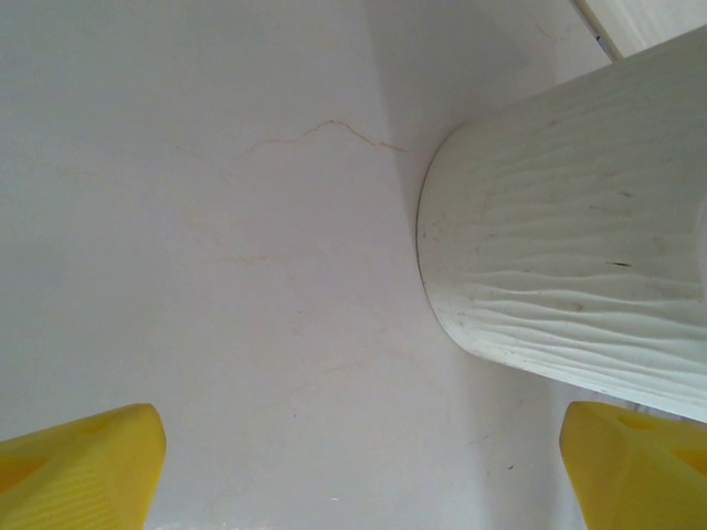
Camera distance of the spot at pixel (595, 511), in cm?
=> 8.2 centimetres
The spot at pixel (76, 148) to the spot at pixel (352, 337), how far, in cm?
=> 19.3 centimetres
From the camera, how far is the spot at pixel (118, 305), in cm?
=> 21.4 centimetres
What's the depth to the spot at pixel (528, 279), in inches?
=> 10.2 inches
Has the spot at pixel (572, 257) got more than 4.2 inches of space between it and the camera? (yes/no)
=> yes
